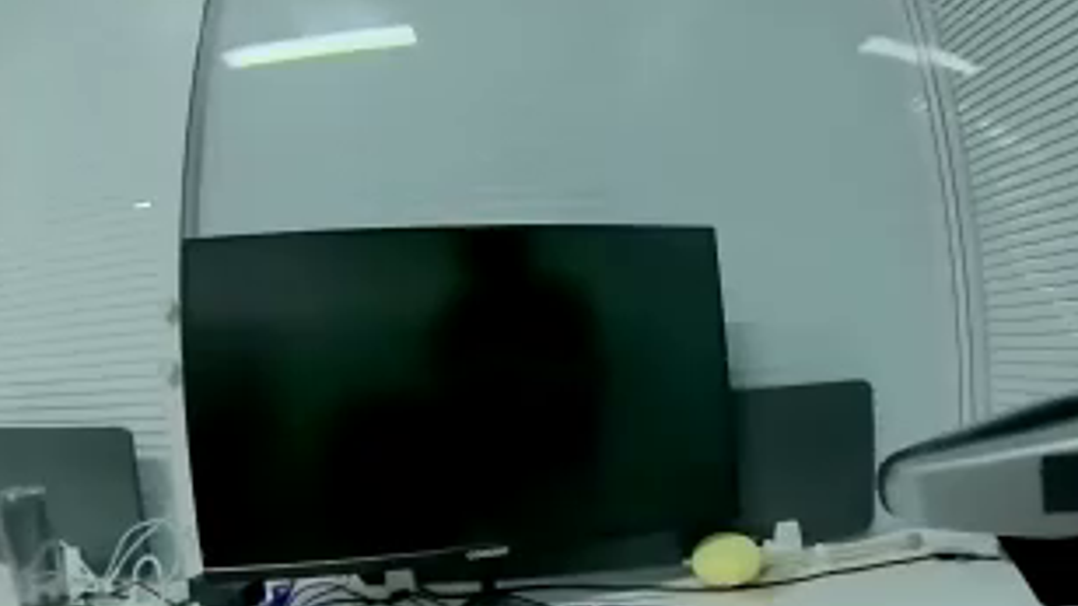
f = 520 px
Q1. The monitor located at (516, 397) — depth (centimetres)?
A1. 58.0cm

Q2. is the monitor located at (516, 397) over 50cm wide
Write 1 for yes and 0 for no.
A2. 0

